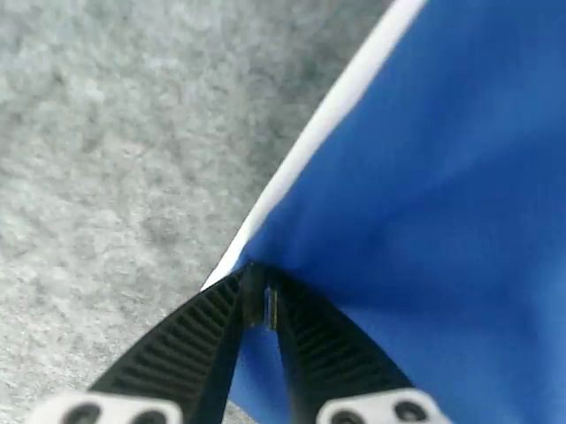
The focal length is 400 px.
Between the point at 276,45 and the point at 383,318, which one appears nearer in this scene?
the point at 276,45

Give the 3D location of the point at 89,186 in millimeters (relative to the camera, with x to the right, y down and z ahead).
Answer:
(-59, -8, 117)

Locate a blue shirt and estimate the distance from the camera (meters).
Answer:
[424,177], 0.105 meters

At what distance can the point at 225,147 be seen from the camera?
4.26 inches

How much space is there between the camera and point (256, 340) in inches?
5.01

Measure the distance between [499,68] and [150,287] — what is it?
0.398ft

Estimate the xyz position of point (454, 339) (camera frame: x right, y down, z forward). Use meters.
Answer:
(0.053, 0.042, 0.132)

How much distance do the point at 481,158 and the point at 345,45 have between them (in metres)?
0.045

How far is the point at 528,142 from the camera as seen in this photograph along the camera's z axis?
0.098 m

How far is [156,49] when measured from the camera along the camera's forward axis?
0.096 m

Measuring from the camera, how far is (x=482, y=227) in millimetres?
112

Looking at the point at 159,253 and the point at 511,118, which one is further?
the point at 159,253

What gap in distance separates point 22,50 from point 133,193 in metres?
0.044

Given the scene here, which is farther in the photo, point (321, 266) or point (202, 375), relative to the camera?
point (321, 266)

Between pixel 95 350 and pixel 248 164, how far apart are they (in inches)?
4.18

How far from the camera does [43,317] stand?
150 millimetres

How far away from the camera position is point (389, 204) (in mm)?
111

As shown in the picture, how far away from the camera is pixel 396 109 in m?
0.098
